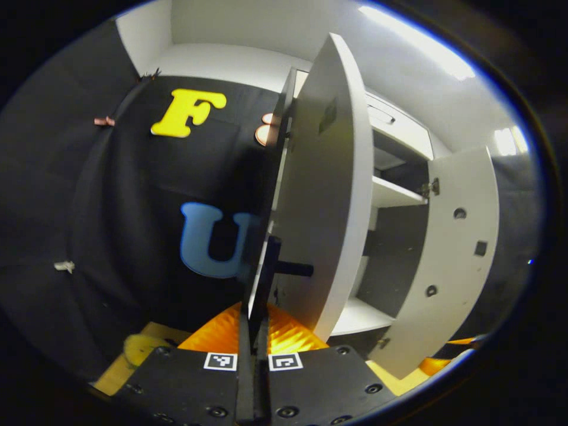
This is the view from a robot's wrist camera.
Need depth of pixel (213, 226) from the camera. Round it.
Its depth is about 0.65m.
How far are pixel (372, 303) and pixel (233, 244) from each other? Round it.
0.62m or so.
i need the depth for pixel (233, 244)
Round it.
I'd say 0.67m.
